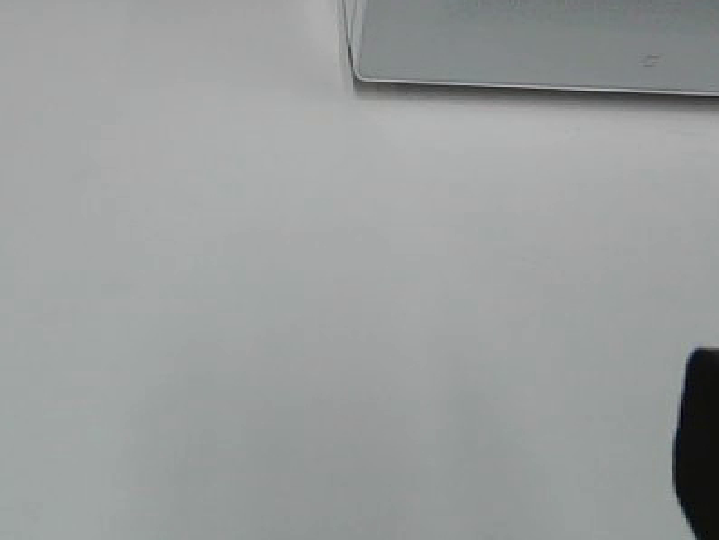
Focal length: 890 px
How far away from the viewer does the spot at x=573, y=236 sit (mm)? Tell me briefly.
The spot at x=573, y=236 appears at a camera distance of 488 mm.

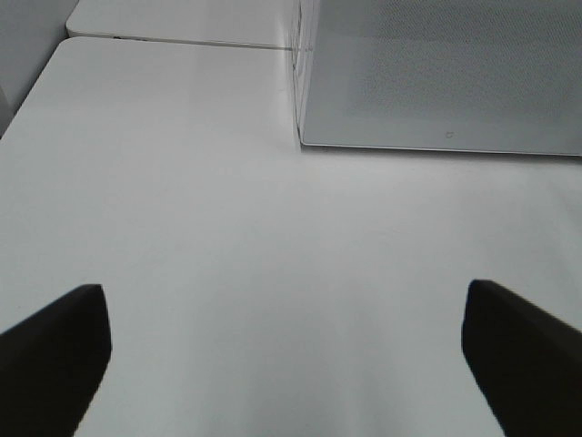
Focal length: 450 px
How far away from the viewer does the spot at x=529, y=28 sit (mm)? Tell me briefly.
The spot at x=529, y=28 appears at a camera distance of 456 mm.

